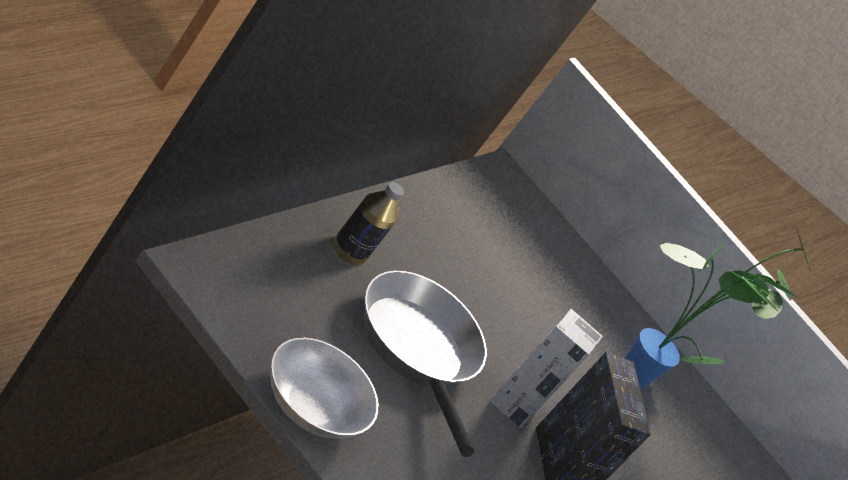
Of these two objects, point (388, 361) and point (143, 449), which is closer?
point (388, 361)

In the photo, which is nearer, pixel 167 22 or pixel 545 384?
pixel 545 384

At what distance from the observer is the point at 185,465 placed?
4.081m

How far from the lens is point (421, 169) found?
3.795 metres

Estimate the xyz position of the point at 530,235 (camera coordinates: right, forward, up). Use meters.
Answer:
(0.205, 3.703, 0.009)

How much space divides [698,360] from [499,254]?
0.442 m

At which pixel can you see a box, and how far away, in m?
(594, 423), 3.146 m

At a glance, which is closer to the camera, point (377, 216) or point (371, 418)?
point (371, 418)

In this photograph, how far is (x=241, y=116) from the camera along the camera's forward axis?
3040mm

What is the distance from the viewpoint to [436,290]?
3.354 meters

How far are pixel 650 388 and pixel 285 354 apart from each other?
0.842m

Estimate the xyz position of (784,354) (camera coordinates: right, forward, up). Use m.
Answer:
(0.671, 3.578, -0.213)

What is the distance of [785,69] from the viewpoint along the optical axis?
635.7 cm

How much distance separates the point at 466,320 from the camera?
3.346 metres

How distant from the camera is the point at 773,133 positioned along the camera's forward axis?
6466 mm

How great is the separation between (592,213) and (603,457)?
763 mm

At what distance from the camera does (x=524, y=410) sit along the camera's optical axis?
3263 mm

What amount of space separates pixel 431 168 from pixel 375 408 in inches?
35.49
